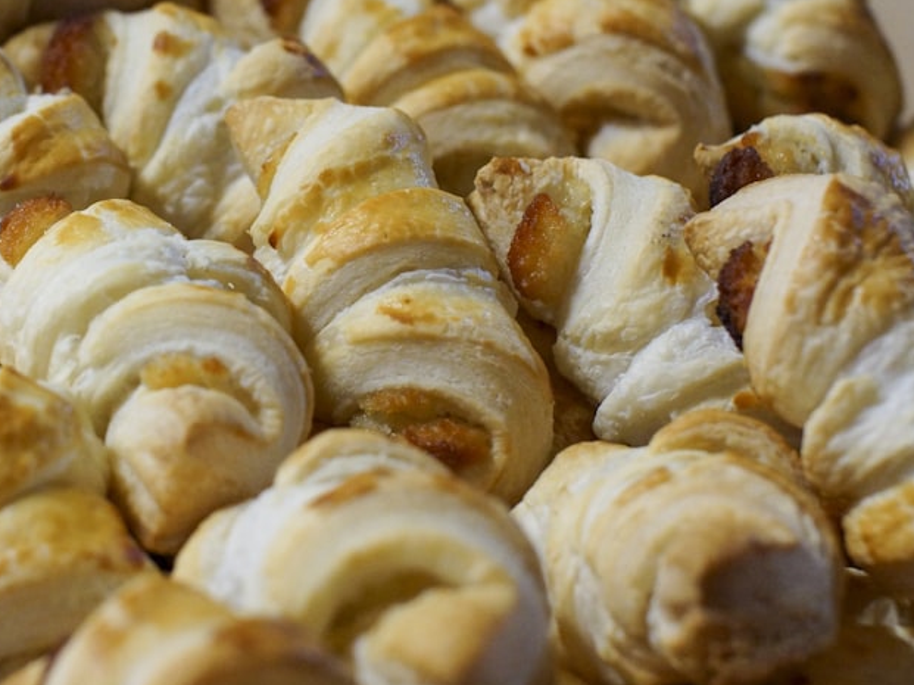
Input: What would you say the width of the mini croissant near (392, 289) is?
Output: 0.031 m
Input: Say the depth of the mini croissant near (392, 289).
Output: 0.346 m
